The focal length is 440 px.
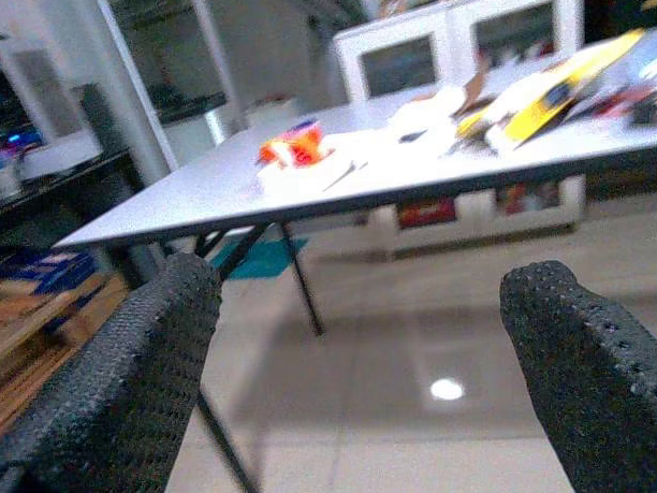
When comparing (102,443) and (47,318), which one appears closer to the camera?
(102,443)

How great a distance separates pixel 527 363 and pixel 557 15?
1.542m

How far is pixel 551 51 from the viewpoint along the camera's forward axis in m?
1.360

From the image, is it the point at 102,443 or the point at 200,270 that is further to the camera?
the point at 200,270

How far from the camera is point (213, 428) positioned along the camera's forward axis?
2.895ft

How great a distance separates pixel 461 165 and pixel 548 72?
14.9cm

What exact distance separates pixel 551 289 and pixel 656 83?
0.527 meters

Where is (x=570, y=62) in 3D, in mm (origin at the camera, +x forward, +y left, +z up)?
(510, -289, 219)

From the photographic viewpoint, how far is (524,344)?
94mm

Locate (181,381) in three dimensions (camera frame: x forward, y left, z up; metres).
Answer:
(0.082, 0.027, -0.025)

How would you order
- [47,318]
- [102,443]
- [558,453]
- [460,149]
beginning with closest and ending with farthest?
[102,443], [558,453], [460,149], [47,318]

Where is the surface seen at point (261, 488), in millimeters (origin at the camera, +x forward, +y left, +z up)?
(1073, 164, -592)

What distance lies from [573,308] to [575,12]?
61.48 inches

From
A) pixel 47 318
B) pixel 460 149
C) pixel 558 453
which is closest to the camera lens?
pixel 558 453

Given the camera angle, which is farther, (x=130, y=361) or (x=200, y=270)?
(x=200, y=270)

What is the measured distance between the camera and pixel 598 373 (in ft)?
0.223

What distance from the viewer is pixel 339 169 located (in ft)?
1.899

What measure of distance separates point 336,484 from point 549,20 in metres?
1.444

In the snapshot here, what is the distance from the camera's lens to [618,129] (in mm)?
472

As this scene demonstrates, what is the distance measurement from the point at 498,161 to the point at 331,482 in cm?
86.2

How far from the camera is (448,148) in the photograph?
0.569 m

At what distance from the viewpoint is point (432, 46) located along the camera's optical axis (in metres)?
1.382

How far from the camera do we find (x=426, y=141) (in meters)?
0.586
